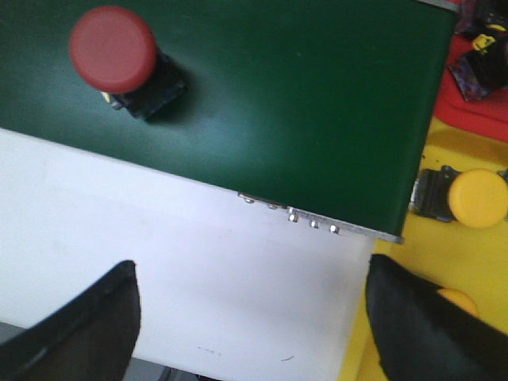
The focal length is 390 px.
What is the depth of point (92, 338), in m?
0.082
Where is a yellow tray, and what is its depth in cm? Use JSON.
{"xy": [459, 257], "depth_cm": 32.2}
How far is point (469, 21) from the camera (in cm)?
29.8
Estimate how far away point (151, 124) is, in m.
0.245
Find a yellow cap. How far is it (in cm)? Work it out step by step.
Location: (479, 190)
Endpoints: (478, 169), (478, 227)
Size in pixels = 227 − 169 = 58 px
Real size ≈ 3.6 cm
Depth = focal length × real size ÷ size in pixels = 390 × 3.6 ÷ 58 = 24.2 cm
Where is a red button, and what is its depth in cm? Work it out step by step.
Location: (112, 44)
Endpoints: (70, 49), (155, 49)
Size in pixels = 155 − 70 = 85 px
Real size ≈ 3.8 cm
Depth = focal length × real size ÷ size in pixels = 390 × 3.8 ÷ 85 = 17.4 cm
